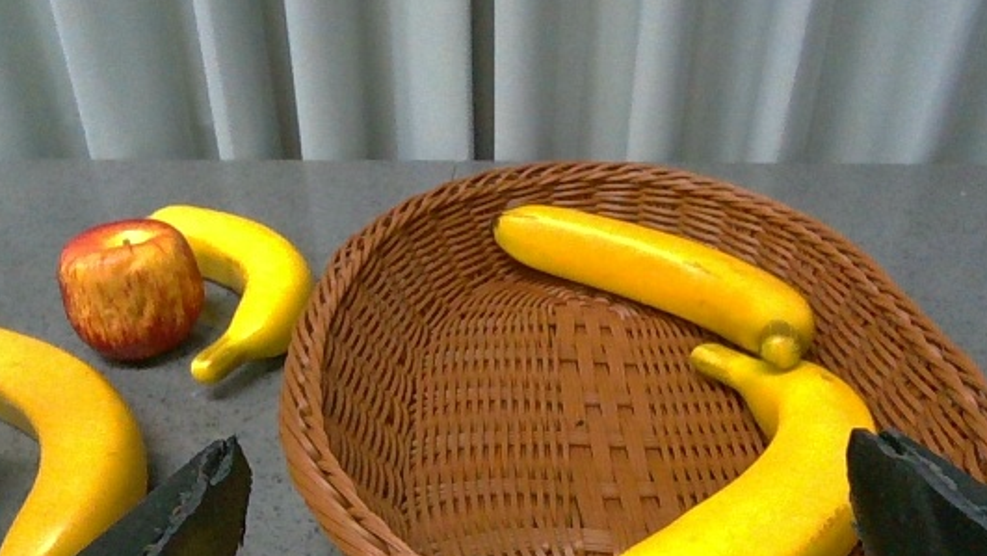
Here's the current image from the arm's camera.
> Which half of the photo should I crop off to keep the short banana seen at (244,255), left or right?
right
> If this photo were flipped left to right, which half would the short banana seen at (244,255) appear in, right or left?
right
